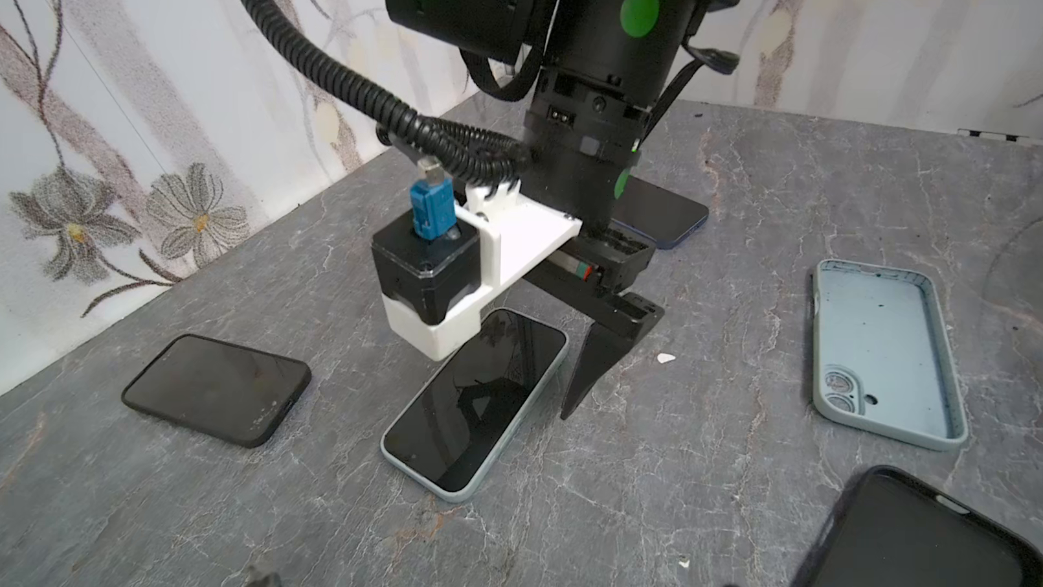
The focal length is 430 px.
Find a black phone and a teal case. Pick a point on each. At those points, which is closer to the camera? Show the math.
Black phone: at (215, 386), depth ≈ 34.9 cm
Teal case: at (884, 365), depth ≈ 28.8 cm
Depths: 28.8 < 34.9
Closer to the camera: teal case
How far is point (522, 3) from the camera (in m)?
0.165
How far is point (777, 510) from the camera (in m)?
0.242
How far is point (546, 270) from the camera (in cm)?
21.6
